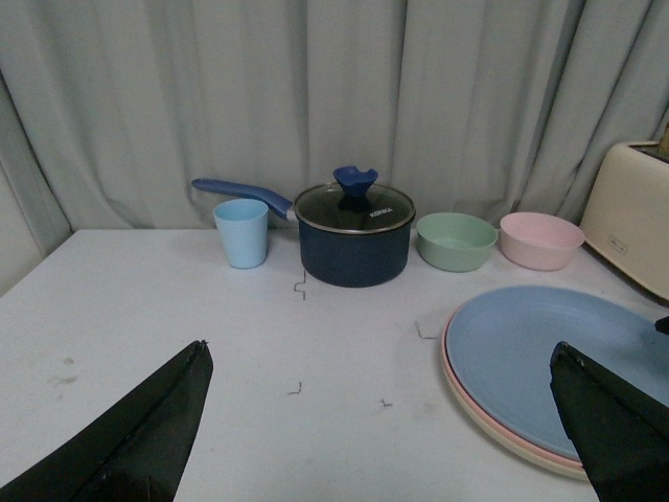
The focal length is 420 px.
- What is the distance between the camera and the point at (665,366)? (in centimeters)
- 41.5 cm
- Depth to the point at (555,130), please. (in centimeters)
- 60.6 cm
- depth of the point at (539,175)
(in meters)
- 0.648 m
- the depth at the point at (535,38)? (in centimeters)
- 53.9 cm
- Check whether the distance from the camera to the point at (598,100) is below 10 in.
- no
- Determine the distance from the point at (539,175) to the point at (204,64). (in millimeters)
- 518 mm
